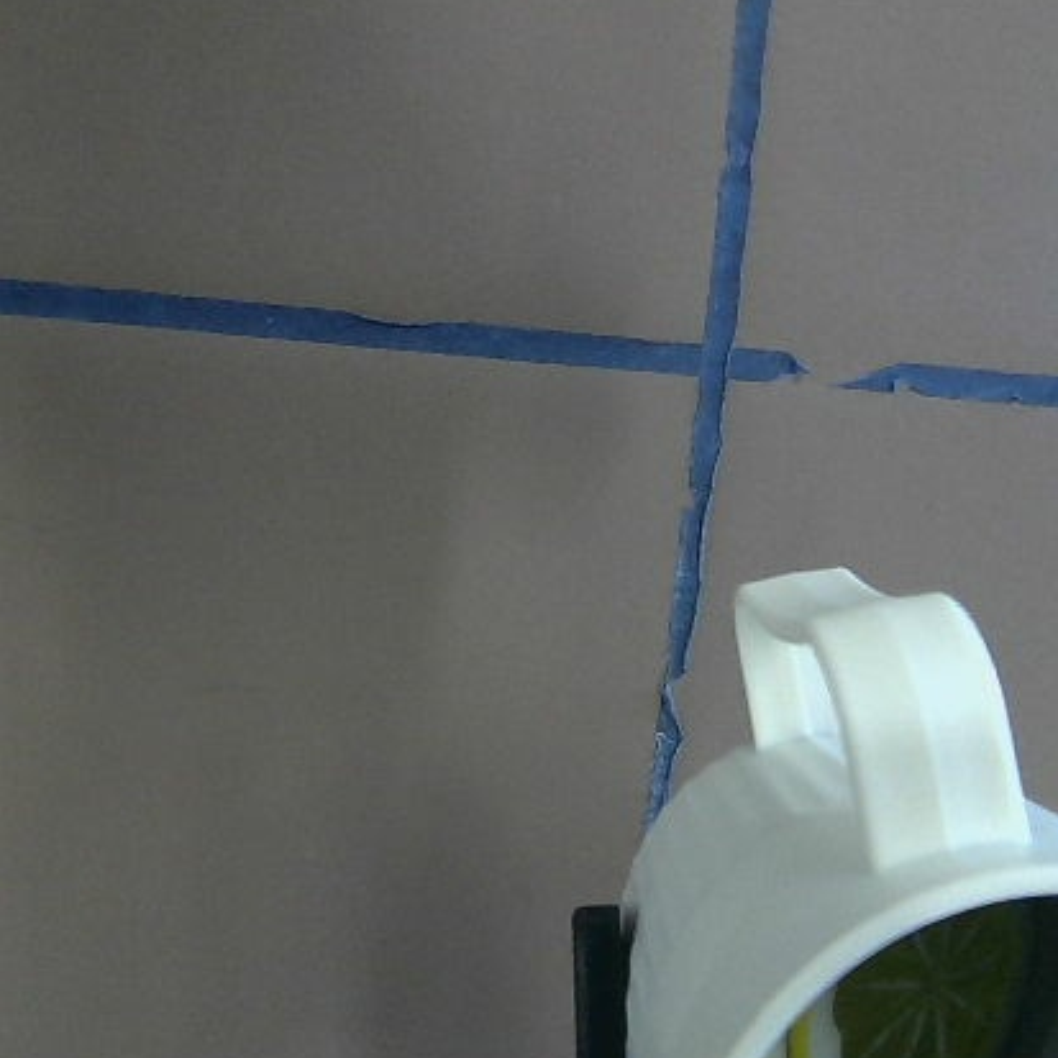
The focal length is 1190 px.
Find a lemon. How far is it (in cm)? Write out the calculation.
Location: (926, 1013)
Edges: (833, 1017), (1013, 1017)
Size in pixels = 1013 − 833 = 180 px
Real size ≈ 3.4 cm
Depth = focal length × real size / size in pixels = 1190 × 3.4 / 180 = 22.5 cm
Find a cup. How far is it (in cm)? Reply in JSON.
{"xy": [869, 821], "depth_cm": 17.6}
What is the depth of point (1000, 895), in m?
0.170
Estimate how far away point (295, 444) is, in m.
0.357
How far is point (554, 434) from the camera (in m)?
0.367
